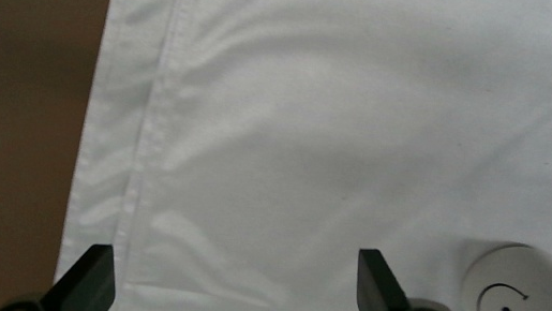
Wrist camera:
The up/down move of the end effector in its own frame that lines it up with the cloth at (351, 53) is 0.092 m up.
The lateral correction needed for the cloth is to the right.
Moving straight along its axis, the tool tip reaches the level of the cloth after 0.152 m.
